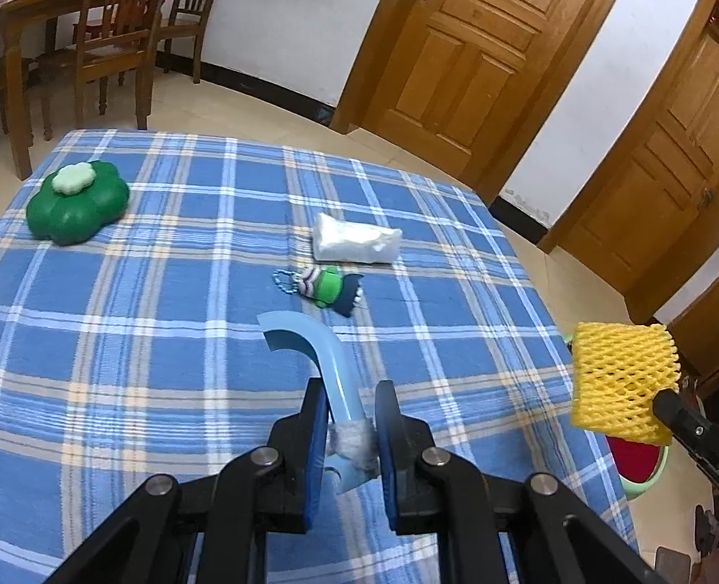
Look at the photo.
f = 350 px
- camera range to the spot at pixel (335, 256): 27.5cm.
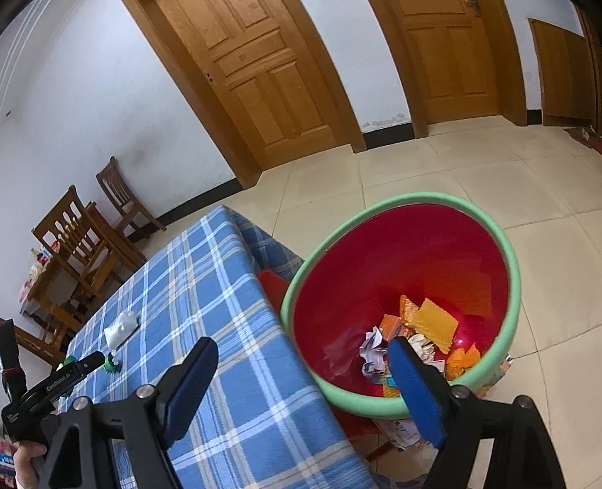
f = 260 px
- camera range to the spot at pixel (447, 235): 27.2cm.
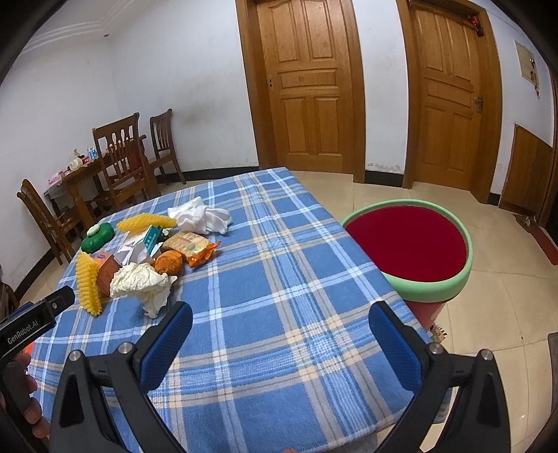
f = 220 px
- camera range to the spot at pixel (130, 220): 26.8cm.
